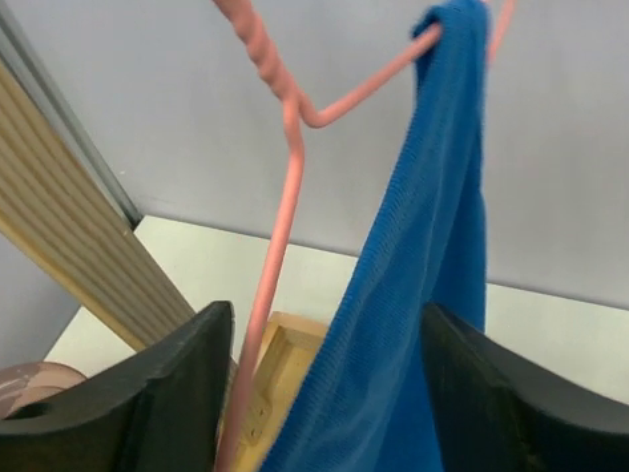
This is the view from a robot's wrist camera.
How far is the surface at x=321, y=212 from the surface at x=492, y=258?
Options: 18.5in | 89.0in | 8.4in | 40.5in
8.4in
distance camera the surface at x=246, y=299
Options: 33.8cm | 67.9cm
67.9cm
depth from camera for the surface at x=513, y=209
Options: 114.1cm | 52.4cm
52.4cm
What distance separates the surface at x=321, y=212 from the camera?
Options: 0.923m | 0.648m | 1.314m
0.648m
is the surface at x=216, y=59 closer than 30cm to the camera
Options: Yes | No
No
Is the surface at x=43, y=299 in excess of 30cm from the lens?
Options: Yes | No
Yes
